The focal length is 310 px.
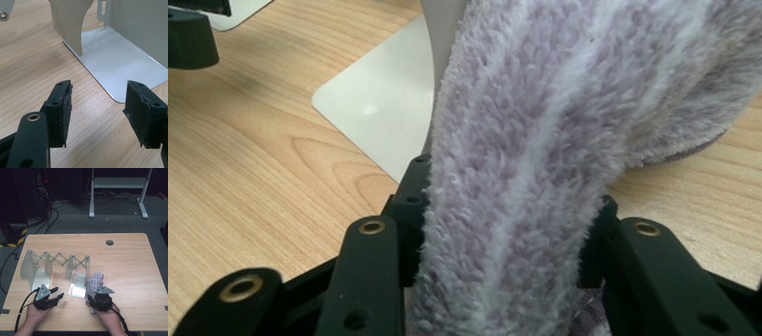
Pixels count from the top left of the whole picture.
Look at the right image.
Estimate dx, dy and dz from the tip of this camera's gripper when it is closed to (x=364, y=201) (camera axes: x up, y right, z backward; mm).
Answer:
(-8, -50, -13)

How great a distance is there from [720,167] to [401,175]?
0.412ft

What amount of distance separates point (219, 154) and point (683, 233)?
8.06 inches

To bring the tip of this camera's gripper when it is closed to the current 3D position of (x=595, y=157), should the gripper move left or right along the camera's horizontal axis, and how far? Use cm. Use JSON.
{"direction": "right", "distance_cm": 1.8}

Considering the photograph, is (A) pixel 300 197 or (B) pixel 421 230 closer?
(B) pixel 421 230

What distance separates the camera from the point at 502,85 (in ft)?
0.202

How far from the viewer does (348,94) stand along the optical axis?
0.161 m

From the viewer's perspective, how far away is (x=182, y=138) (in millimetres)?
159

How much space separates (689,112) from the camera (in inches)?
3.12

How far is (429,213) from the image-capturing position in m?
0.072

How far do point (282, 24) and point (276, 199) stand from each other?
13.9 cm

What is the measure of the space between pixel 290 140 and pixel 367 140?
0.132 ft

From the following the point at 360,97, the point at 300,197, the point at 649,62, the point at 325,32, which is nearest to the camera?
the point at 649,62

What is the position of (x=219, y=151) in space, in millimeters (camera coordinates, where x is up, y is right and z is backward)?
(8, -122, -151)

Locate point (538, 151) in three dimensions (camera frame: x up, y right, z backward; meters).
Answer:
(0.003, 0.015, -0.060)

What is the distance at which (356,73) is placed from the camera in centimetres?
16.8

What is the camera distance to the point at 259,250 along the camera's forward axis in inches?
4.74

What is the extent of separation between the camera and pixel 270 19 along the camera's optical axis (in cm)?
21.0

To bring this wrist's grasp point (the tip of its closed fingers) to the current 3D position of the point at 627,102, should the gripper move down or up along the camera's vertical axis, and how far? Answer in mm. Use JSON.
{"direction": "up", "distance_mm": 19}

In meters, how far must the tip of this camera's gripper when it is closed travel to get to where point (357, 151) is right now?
0.065

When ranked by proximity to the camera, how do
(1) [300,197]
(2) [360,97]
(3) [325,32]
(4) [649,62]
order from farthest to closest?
1. (3) [325,32]
2. (2) [360,97]
3. (1) [300,197]
4. (4) [649,62]

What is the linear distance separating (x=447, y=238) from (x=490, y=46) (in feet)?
0.137

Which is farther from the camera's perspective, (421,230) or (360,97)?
(360,97)

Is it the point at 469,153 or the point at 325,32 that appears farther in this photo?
the point at 325,32

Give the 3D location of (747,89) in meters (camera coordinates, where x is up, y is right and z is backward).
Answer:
(0.019, 0.071, -0.076)

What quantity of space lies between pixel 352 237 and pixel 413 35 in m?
0.147

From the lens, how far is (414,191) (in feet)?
0.269
